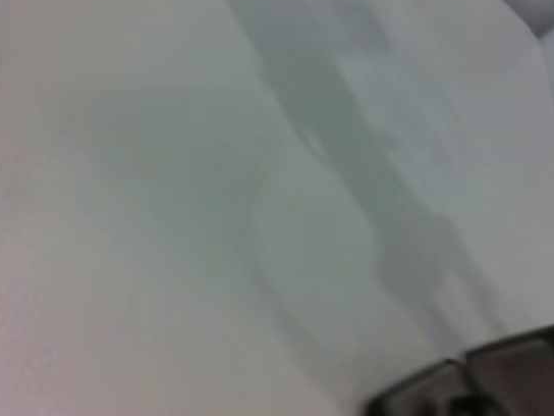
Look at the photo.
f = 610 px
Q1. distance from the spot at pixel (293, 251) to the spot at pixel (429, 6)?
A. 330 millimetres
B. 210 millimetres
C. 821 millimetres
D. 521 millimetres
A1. A.

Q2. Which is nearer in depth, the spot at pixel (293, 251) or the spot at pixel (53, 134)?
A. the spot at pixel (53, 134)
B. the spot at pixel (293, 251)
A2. A.

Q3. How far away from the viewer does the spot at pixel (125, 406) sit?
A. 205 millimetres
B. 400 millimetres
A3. A.

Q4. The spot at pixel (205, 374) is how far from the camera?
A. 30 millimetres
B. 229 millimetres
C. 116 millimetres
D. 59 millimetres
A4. B.

